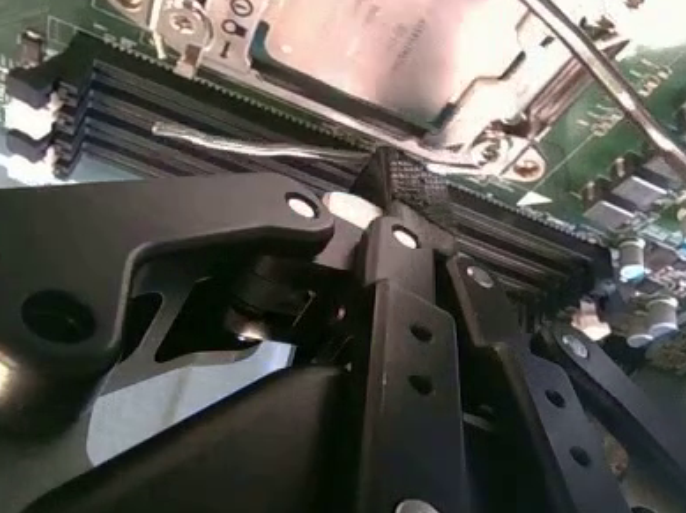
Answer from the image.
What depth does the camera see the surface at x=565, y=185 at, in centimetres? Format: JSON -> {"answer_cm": 16.4}
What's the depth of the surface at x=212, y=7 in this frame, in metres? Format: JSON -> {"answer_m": 0.129}
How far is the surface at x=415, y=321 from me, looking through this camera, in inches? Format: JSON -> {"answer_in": 3.7}
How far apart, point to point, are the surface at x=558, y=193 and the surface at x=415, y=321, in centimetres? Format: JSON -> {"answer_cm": 8.8}
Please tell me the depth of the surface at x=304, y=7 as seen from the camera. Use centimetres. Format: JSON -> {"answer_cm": 12.5}
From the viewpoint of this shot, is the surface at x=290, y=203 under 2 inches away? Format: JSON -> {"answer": false}
